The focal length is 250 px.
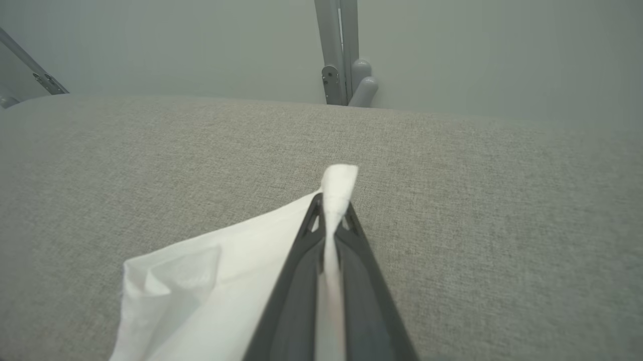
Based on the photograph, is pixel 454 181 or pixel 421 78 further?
pixel 421 78

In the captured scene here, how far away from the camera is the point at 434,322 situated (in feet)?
0.362

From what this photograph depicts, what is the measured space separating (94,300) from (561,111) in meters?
0.676

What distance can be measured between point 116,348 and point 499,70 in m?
0.583

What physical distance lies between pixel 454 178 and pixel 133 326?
0.199 metres

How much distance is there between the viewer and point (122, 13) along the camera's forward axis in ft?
1.709

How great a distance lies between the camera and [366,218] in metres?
0.146

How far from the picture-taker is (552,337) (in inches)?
3.97

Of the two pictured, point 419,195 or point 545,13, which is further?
point 545,13

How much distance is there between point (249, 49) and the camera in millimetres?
519

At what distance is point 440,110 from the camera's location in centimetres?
51.8

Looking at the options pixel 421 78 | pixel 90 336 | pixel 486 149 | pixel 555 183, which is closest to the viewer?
pixel 90 336

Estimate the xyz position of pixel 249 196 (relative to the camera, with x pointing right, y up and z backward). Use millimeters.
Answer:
(-49, -11, -168)

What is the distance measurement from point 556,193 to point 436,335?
0.373 feet

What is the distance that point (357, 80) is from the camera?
521mm

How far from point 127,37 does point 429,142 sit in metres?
0.737

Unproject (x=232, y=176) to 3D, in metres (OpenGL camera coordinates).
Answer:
(-0.066, 0.003, -0.182)

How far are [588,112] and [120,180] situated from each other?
2.273 ft

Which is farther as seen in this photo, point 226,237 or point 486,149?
point 486,149

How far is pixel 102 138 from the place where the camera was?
9.51 inches

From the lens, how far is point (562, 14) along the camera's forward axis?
1.097 feet

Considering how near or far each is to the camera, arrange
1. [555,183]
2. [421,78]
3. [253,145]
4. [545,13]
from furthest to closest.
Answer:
[421,78] → [545,13] → [253,145] → [555,183]

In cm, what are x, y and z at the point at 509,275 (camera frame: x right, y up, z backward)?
(9.1, -4.6, -11.8)
